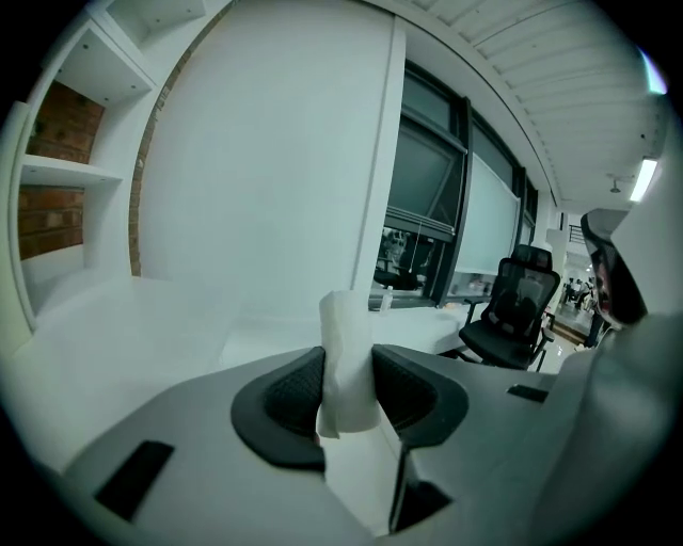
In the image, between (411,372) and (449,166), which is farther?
(449,166)

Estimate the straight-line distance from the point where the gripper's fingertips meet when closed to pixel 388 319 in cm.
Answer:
104.5

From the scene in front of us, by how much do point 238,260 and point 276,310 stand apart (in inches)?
10.31

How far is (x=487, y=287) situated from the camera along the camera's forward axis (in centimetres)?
196.8

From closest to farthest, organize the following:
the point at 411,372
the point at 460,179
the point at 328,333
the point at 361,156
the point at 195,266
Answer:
the point at 411,372
the point at 328,333
the point at 195,266
the point at 361,156
the point at 460,179

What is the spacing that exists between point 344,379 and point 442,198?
1.610 meters

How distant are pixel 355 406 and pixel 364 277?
661 mm

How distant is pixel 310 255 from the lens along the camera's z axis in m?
0.641

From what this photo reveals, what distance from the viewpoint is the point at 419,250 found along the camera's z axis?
133.1cm

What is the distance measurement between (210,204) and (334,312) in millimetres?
660

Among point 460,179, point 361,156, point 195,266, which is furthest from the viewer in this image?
point 460,179

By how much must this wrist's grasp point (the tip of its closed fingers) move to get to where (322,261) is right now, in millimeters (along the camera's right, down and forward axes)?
(-89, -92, 555)

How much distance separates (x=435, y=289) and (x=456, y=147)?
1240 millimetres

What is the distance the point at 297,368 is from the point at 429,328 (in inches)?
45.79

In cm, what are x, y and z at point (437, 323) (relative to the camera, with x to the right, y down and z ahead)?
(69.5, 38.7, 105.5)

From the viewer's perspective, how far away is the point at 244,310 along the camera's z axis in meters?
0.614

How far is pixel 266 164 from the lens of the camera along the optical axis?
495 millimetres

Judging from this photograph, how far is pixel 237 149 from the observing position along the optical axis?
44.4 centimetres

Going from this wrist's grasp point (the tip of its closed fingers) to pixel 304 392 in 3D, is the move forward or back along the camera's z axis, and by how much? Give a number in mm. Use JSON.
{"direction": "back", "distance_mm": 37}

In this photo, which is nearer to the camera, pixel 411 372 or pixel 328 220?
pixel 411 372

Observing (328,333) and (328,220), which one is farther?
(328,220)

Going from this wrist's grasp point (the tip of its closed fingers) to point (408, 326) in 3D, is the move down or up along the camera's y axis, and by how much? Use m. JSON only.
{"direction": "down", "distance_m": 0.320}

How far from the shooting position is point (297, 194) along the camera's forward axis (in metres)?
0.561

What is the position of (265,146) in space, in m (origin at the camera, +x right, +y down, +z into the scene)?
(-0.283, -0.459, 0.473)

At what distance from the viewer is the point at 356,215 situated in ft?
2.157

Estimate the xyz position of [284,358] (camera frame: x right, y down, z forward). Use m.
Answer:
(-0.031, 0.048, 0.078)

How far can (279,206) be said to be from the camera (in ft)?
1.813
